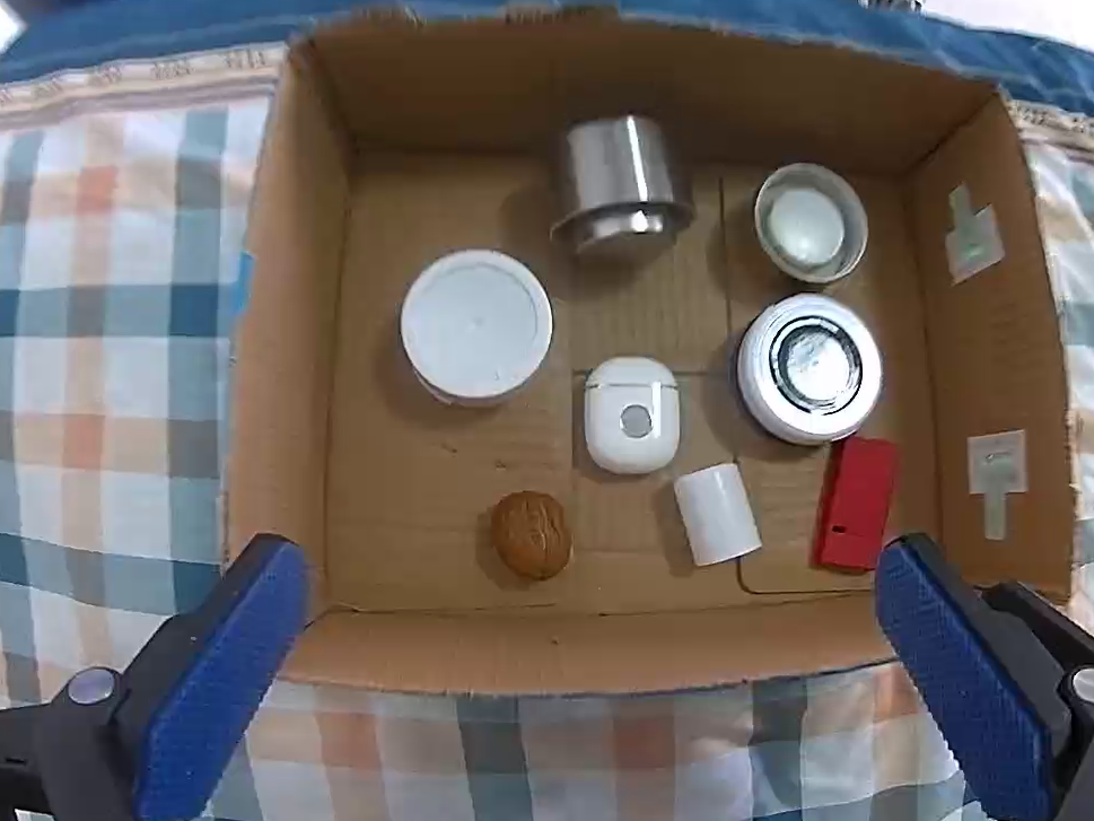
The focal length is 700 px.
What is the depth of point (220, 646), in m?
0.082
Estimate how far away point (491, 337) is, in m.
0.303
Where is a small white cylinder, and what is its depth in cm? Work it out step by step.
Pixel: (711, 498)
Endpoints: (704, 469), (730, 560)
Apparent size = sqrt((730 - 704)^2 + (560 - 469)^2) = 95 px
Actual size ≈ 4.4 cm
Distance from the camera = focal length * actual size / apparent size = 700 * 4.4 / 95 = 32.4 cm
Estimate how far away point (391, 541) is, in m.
0.314
